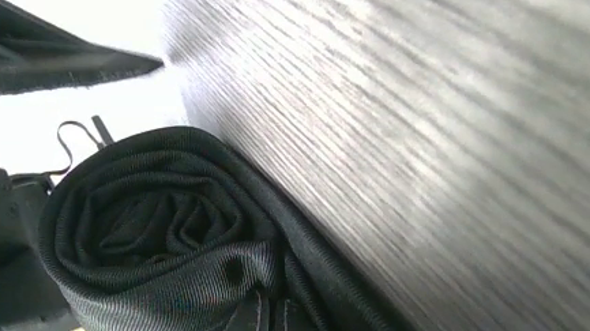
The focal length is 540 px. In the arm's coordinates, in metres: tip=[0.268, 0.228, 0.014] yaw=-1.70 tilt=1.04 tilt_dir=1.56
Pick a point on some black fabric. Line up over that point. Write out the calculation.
Black fabric: pixel (165, 226)
Going straight down, the gripper lands at: (276, 300)
Error right in the picture ≈ -0.032 m
Error up in the picture ≈ 0.010 m
Picture right, in the arm's axes = (cos(yaw), sin(yaw)) = (cos(-1.70), sin(-1.70)) = (-0.129, -0.992)
Picture up, in the arm's axes = (-sin(yaw), cos(yaw)) = (0.992, -0.129)
Move = error right * picture right + error up * picture up = -0.032 * (-0.129, -0.992) + 0.010 * (0.992, -0.129) = (0.014, 0.030) m
Goal = tip + move = (0.268, 0.228) + (0.014, 0.030) = (0.282, 0.258) m
Distance to move = sqrt(0.014^2 + 0.030^2) = 0.033 m
Lined up to begin with (within 0.02 m)? 0.033 >= 0.02, so no
